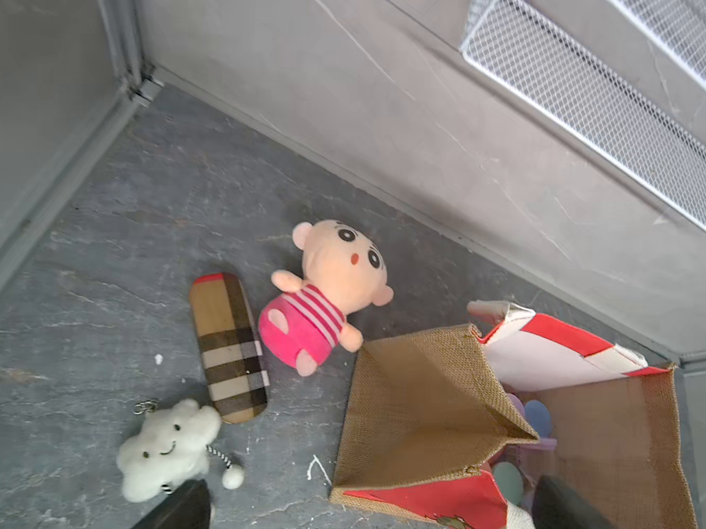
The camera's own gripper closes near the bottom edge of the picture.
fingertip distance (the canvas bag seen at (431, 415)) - 28 centimetres
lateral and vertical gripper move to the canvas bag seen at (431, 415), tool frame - 6 centimetres to the right and 17 centimetres down
